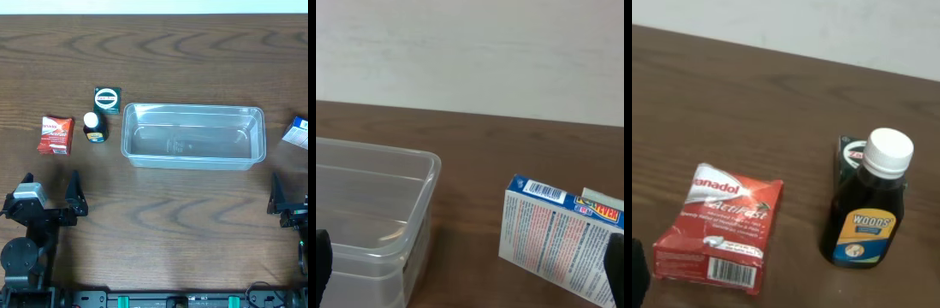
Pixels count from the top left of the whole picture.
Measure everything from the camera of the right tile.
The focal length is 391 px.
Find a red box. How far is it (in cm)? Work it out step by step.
Location: (721, 228)
Endpoints: (704, 282), (728, 173)
Apparent size = sqrt((728 - 704)^2 + (282 - 173)^2) = 112 px
Actual size: about 7.9 cm
Distance from the camera = focal length * actual size / apparent size = 391 * 7.9 / 112 = 27.6 cm
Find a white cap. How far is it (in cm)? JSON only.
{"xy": [889, 151], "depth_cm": 24.4}
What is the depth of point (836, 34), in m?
0.586
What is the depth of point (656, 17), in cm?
57.6
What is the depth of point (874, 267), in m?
0.302
